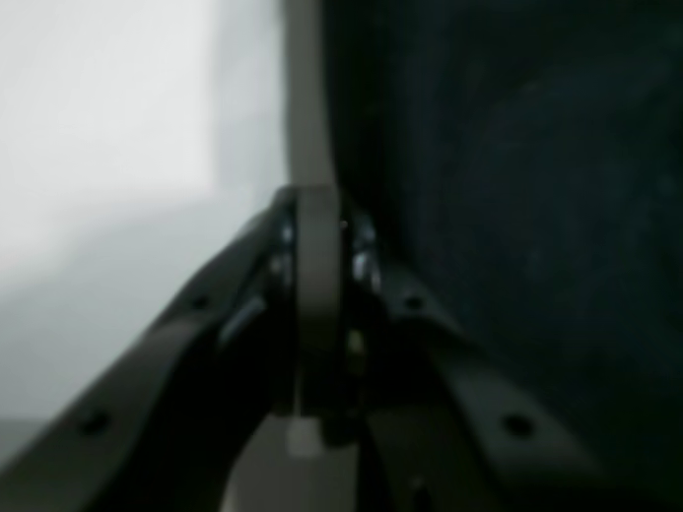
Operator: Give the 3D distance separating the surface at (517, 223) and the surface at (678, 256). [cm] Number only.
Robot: 4.4
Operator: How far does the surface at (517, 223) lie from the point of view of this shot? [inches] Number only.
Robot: 5.1
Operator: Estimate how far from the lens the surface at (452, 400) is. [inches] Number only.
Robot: 2.7
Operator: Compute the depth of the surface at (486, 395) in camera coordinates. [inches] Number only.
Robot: 2.7
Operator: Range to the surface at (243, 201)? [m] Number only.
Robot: 0.117
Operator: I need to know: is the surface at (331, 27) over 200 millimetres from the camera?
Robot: nope
